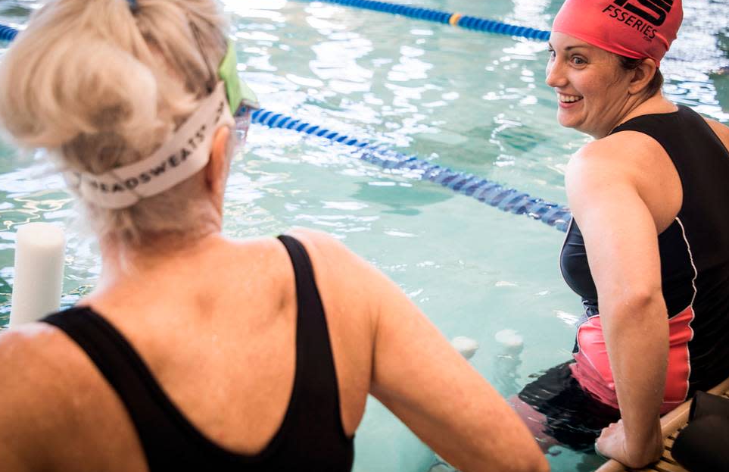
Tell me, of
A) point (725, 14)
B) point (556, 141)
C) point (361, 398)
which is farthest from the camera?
point (725, 14)

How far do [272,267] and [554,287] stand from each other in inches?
120

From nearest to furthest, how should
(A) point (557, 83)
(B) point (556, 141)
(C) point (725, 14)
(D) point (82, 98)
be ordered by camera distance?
(D) point (82, 98), (A) point (557, 83), (B) point (556, 141), (C) point (725, 14)

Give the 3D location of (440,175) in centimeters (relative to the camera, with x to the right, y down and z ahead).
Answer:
(49, -39, 504)

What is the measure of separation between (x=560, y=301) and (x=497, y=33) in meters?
5.44

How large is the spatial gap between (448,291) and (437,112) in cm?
246

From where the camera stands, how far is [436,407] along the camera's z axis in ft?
4.44

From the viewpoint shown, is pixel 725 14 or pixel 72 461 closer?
pixel 72 461

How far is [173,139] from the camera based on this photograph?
1.12m

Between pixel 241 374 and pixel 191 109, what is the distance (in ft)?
1.32

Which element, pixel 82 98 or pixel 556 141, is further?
pixel 556 141

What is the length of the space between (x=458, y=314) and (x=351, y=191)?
136 centimetres

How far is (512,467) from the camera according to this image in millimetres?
1393

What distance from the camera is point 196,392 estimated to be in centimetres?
113

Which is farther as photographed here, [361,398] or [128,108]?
[361,398]

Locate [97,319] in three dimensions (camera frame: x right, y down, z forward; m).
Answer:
(-0.37, 0.11, 1.07)

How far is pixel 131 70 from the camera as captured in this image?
103 cm

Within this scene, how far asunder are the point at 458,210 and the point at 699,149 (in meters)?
2.59

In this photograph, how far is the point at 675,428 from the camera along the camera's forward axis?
2.26 meters

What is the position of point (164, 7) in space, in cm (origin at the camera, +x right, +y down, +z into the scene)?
(-29, -33, 112)

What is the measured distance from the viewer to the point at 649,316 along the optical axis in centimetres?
189

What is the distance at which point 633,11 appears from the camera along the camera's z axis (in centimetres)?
235

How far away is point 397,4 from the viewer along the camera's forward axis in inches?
377
